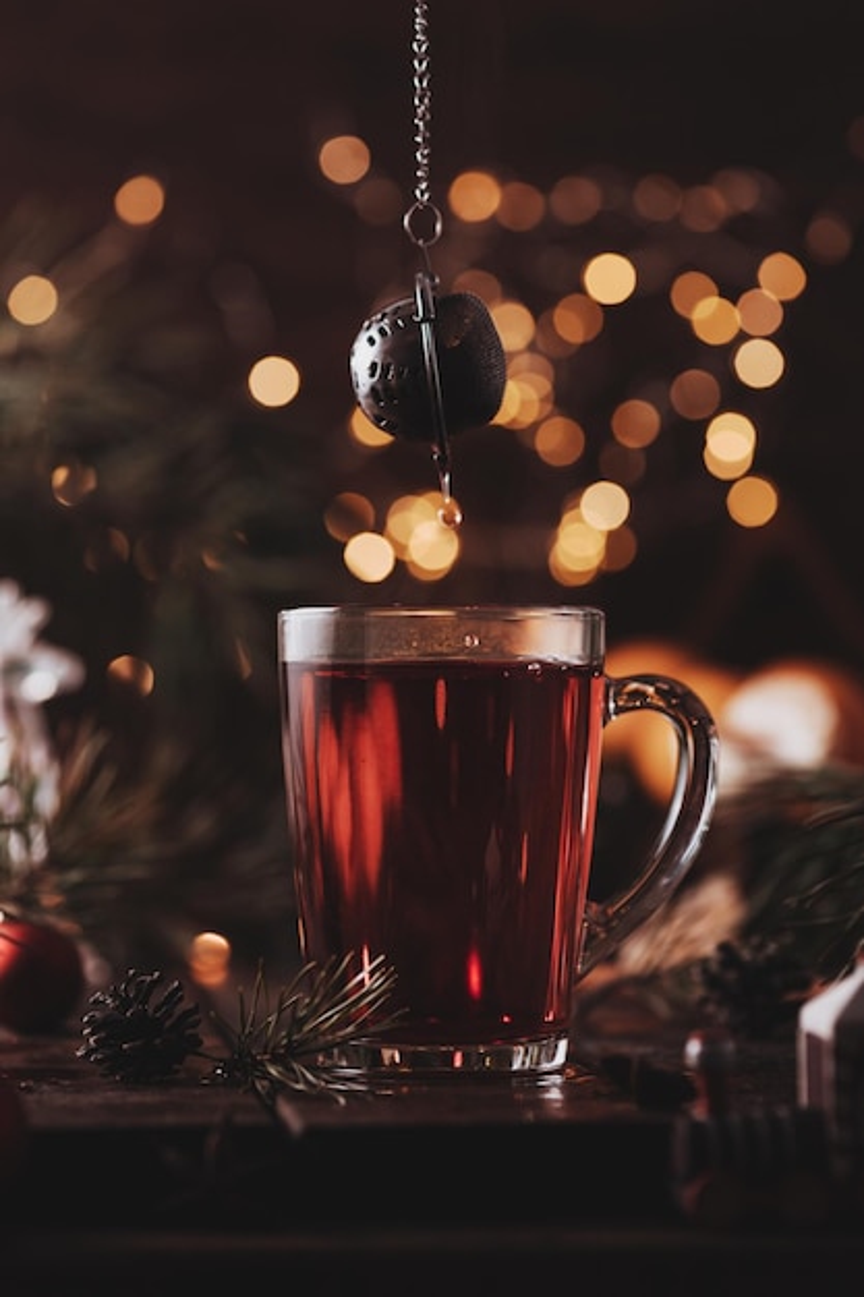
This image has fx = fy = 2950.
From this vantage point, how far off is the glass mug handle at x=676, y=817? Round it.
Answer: 72 centimeters
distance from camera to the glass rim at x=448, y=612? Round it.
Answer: 69 centimeters
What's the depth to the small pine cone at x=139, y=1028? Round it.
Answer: 68 centimeters
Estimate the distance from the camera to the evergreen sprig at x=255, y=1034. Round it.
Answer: 68 centimeters
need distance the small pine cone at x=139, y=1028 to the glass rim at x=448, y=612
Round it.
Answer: 12 centimeters
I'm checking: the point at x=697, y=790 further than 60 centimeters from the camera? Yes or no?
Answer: yes
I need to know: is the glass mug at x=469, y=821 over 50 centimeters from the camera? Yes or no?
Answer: yes
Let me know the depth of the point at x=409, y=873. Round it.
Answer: 68 centimeters
